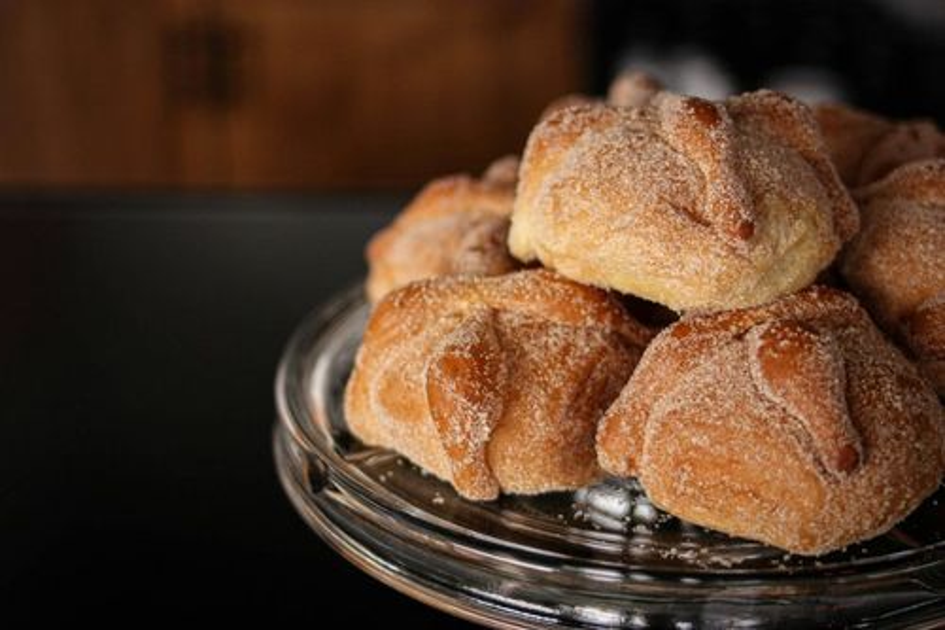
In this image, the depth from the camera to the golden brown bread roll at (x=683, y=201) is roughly 53.5 cm.
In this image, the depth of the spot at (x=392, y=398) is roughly 56.5 cm.
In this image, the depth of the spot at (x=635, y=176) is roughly 54.1 cm.
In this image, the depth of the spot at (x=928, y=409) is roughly 52.2 cm.
